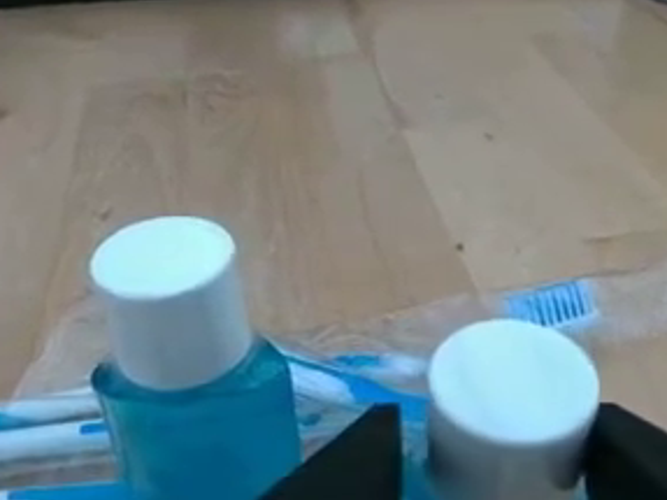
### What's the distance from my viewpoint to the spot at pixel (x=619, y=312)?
About 23.3 cm.

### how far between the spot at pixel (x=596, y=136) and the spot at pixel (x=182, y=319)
About 26.4 cm.

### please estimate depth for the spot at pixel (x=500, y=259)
About 26.3 cm.

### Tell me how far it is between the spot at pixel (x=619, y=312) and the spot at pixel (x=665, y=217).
About 6.6 cm.

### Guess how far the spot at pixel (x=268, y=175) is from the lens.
About 31.7 cm.

